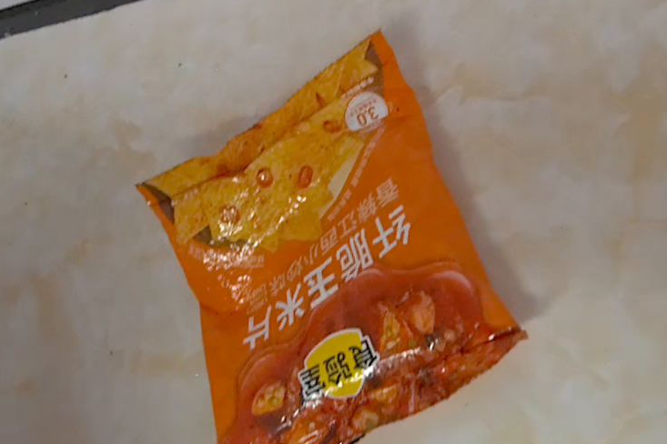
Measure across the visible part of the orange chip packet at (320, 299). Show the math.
Physical span ≈ 13.7 cm
Opposite edges: (231, 140), (390, 422)
Span in pixels = sqrt((390 - 231)^2 + (422 - 140)^2) = 324 px
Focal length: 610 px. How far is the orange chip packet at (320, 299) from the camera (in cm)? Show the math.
Depth = focal length * physical span / span in pixels = 610 * 13.7 / 324 = 25.8 cm
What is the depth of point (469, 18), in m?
0.285
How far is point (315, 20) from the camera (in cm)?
32.9
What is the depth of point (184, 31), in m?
0.374
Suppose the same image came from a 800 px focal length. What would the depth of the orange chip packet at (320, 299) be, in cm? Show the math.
Depth = focal length * physical span / span in pixels = 800 * 13.7 / 324 = 33.8 cm
